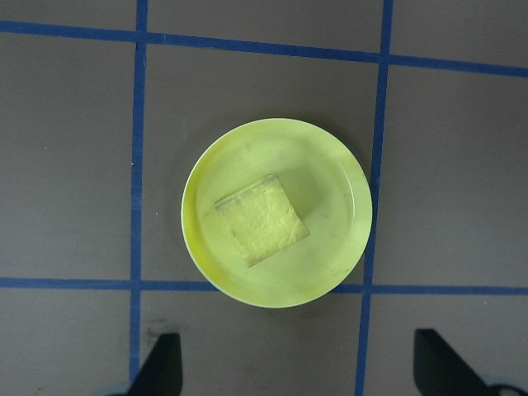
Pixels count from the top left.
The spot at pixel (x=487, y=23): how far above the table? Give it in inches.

About 0.0 inches.

